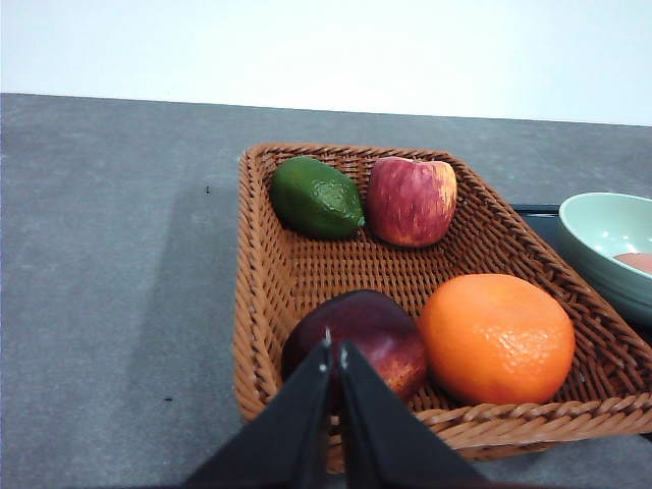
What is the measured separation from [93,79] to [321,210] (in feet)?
1.574

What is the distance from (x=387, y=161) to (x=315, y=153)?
0.078 metres

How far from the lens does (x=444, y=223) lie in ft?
1.154

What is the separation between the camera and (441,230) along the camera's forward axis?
13.91 inches

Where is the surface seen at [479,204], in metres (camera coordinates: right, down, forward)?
(0.111, -0.031, 0.366)

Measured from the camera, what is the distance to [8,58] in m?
0.607

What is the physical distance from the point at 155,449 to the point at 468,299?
170 mm

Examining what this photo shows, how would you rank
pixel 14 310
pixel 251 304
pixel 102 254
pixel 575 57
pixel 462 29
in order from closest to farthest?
1. pixel 251 304
2. pixel 14 310
3. pixel 102 254
4. pixel 462 29
5. pixel 575 57

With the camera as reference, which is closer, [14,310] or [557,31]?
[14,310]

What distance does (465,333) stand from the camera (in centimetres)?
22.1

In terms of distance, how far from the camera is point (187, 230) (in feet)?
1.275

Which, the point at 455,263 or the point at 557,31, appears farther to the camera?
the point at 557,31

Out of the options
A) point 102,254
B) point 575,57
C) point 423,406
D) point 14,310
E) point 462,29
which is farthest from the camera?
point 575,57

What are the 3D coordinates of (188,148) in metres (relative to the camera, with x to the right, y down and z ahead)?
(-0.175, -0.111, 0.540)

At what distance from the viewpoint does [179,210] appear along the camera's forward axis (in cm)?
41.6

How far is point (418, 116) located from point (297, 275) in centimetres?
49.9

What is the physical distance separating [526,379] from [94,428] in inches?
8.21

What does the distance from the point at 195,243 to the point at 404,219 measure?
16.9 centimetres

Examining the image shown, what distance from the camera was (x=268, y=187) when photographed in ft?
1.232

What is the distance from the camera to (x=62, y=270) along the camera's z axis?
1.077 feet

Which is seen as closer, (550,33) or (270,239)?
(270,239)

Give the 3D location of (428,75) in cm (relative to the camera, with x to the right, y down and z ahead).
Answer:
(13.8, -26.0, 71.8)

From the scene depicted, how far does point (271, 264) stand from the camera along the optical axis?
0.925 feet
